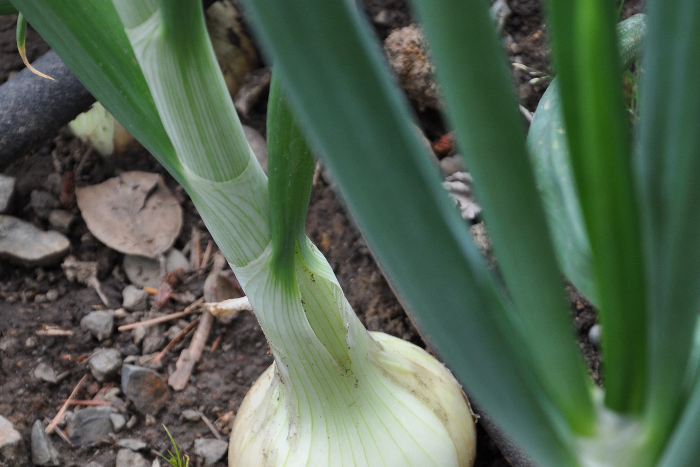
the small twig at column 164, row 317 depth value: 49.6 cm.
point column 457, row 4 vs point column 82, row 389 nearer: Point column 457, row 4.
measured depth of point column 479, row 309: 22.8 cm.
